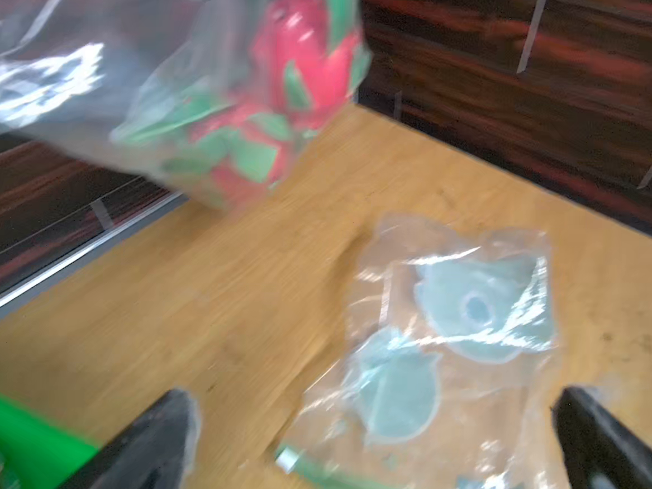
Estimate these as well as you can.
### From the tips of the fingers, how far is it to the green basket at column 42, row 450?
316 millimeters

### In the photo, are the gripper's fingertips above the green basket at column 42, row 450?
yes

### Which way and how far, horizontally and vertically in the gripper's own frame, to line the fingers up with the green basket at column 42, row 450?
234 millimeters left / 188 millimeters down

